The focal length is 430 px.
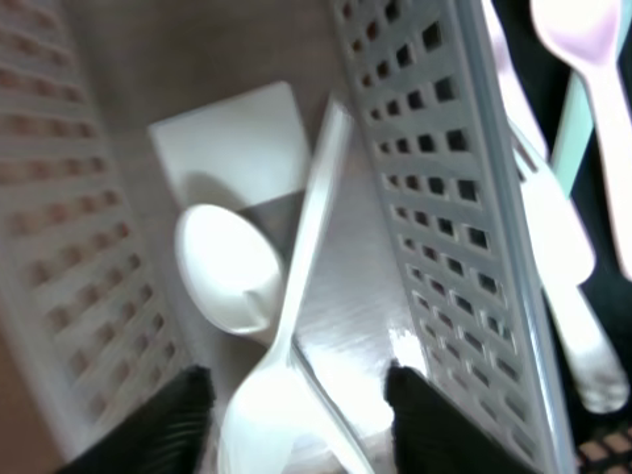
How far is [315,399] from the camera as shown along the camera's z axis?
0.20 metres

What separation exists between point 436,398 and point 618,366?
182 mm

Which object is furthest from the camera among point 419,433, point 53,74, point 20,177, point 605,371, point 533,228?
point 605,371

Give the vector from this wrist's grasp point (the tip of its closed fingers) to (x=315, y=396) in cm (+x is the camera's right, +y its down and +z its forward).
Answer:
(0.5, 3.9, 10.0)

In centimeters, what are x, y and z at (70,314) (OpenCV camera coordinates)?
(-7.2, 2.2, 12.0)

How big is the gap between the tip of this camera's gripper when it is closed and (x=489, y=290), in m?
0.06

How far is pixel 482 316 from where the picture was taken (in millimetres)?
132

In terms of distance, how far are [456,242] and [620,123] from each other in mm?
101

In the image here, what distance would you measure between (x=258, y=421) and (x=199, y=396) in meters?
0.12

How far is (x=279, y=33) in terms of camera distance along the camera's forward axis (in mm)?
171

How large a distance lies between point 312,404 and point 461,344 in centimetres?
7.7

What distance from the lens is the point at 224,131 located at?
17.5 centimetres

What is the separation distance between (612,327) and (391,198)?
0.13 meters

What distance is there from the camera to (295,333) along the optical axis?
193 mm

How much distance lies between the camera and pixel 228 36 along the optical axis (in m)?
0.17

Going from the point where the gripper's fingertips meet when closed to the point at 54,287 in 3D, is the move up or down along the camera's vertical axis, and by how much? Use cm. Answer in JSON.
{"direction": "up", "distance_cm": 2.0}

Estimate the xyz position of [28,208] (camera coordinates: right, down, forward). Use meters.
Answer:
(-0.081, -0.008, 0.116)

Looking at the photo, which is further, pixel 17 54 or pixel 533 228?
pixel 533 228

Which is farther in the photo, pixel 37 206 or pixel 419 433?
pixel 37 206

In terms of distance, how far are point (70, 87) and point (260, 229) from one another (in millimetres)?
92

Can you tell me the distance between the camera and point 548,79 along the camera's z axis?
0.583ft

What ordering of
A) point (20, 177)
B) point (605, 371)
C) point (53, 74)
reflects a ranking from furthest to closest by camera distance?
point (605, 371) → point (53, 74) → point (20, 177)

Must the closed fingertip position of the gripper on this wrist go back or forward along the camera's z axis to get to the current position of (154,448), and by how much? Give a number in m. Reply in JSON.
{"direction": "back", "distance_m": 0.034}

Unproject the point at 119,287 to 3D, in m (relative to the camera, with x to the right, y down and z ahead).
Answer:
(-0.072, 0.018, 0.152)

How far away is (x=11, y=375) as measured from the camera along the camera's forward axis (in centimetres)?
18.8

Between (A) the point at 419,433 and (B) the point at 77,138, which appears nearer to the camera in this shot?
(A) the point at 419,433

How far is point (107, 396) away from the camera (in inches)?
4.94
